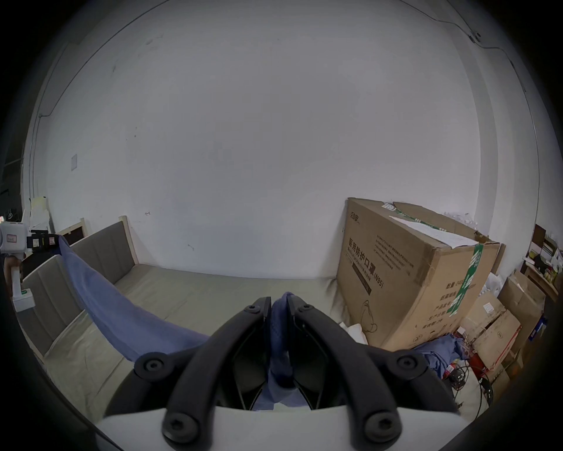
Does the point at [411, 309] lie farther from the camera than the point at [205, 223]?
no
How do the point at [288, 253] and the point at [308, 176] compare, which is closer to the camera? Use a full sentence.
In the comparison between the point at [288, 253] and the point at [308, 176], the closer to the camera is the point at [308, 176].
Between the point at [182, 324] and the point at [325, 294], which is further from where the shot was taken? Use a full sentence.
Between the point at [325, 294] and the point at [182, 324], the one lying at greater depth is the point at [325, 294].
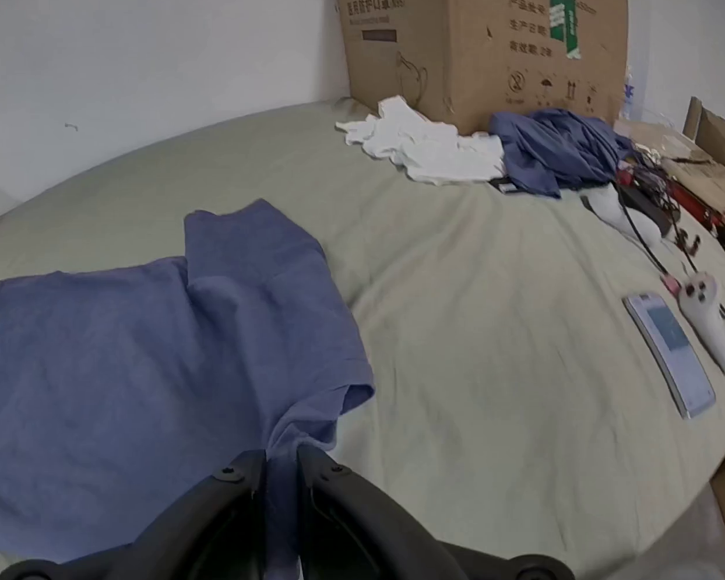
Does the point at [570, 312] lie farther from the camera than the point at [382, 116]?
no
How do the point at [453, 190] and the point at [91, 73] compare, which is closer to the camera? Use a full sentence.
In the comparison between the point at [453, 190] and the point at [91, 73], the closer to the camera is the point at [453, 190].
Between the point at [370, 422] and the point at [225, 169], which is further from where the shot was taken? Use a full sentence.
Between the point at [225, 169] and the point at [370, 422], the one lying at greater depth is the point at [225, 169].
